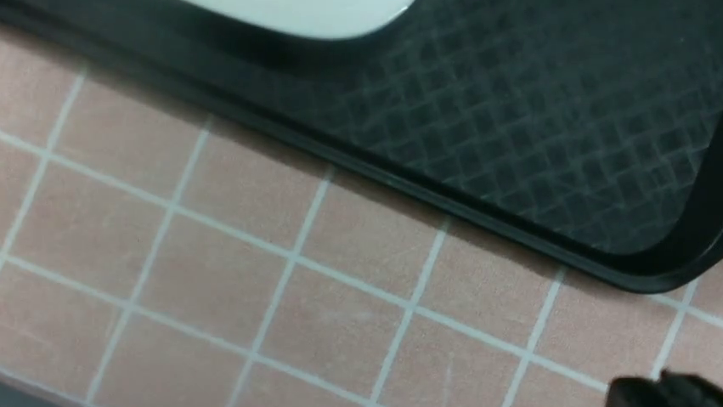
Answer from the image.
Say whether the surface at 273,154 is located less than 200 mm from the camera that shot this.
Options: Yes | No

No

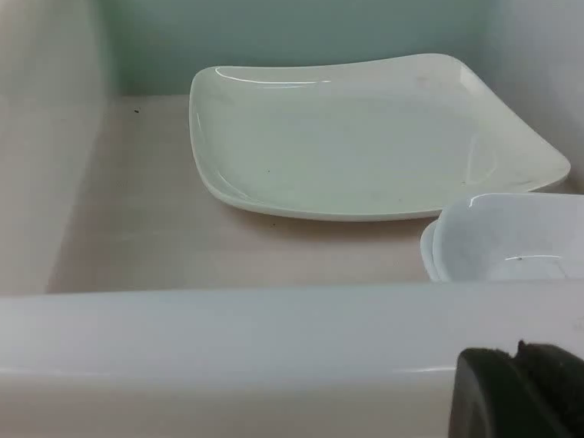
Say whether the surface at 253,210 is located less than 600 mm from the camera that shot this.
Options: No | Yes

Yes

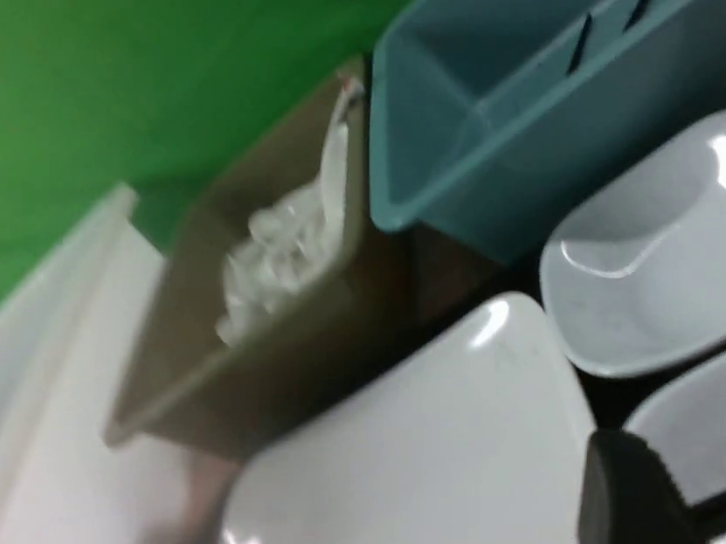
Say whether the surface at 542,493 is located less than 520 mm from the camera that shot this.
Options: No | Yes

Yes

